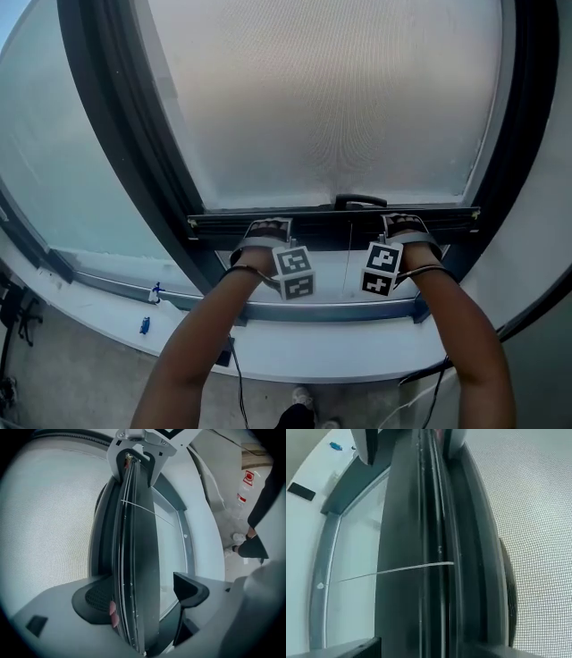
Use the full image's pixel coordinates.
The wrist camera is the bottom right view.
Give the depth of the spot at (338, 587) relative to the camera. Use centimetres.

The spot at (338, 587) sits about 49 cm away.

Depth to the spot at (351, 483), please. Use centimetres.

54 cm from the camera.

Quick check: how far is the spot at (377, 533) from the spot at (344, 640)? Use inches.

Roughly 18 in in a straight line.

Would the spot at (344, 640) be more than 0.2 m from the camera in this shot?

Yes.

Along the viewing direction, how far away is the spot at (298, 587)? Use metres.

The depth is 0.45 m.

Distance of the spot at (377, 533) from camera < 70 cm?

Yes.

